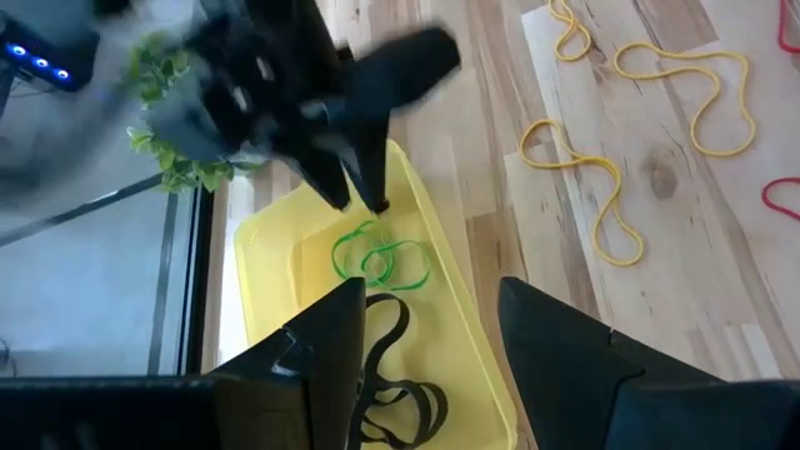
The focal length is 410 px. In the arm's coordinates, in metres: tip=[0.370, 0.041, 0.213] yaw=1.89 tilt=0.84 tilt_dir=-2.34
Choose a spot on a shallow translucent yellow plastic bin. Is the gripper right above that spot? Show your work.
Shallow translucent yellow plastic bin: pixel (440, 355)
Where the gripper would land: (558, 352)
Offset right in the picture ≈ -0.092 m
Offset up in the picture ≈ 0.001 m
Picture right, in the arm's axes = (cos(yaw), sin(yaw)) = (cos(1.89), sin(1.89)) = (-0.314, 0.949)
Picture up, in the arm's axes = (-sin(yaw), cos(yaw)) = (-0.949, -0.314)
Move = offset right × picture right + offset up × picture up = -0.092 × (-0.314, 0.949) + 0.001 × (-0.949, -0.314) = (0.028, -0.088) m
New position = tip + move = (0.370, 0.041) + (0.028, -0.088) = (0.398, -0.047) m
Length of the move = √(0.028² + (-0.088)²) = 0.092 m
Lined up (within 0.02 m)? 0.092 ≥ 0.02, so no
